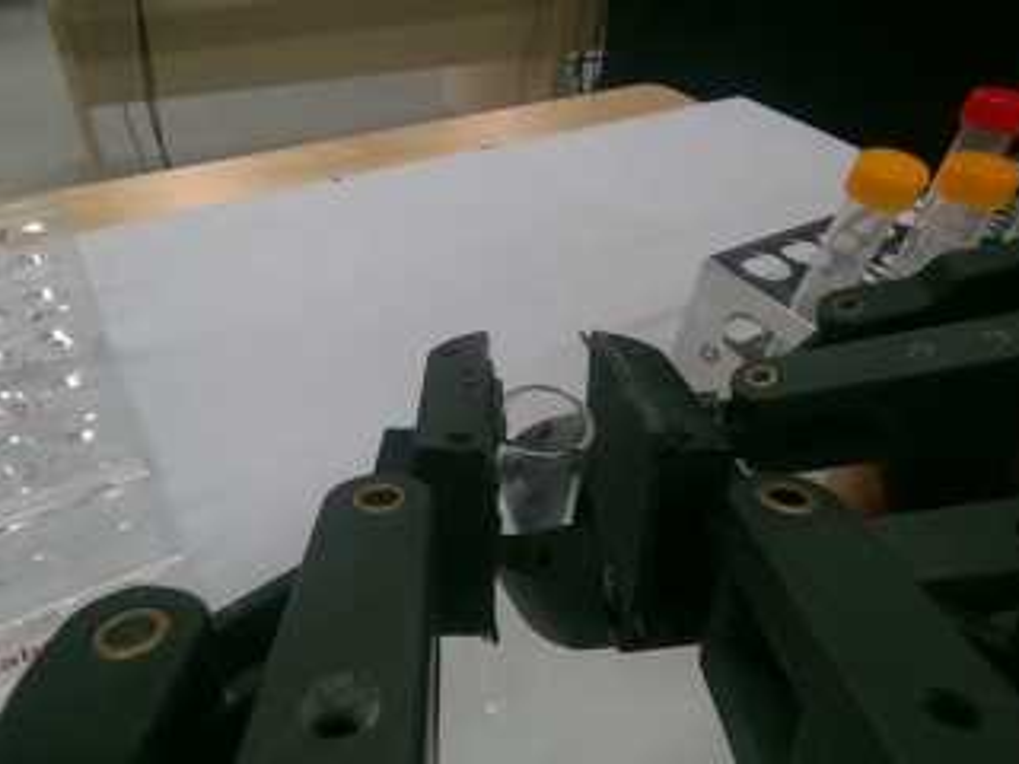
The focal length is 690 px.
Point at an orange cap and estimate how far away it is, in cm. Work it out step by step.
Location: (886, 179)
Edges: (855, 163), (917, 194)
Size in pixels = √((917 - 855)² + (194 - 163)²) = 69 px
Physical size ≈ 2.0 cm
Distance = focal length × physical size / size in pixels = 690 × 2.0 / 69 = 20.0 cm
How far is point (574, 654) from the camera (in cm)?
21.8
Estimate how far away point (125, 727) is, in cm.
4.8
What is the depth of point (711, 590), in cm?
7.8
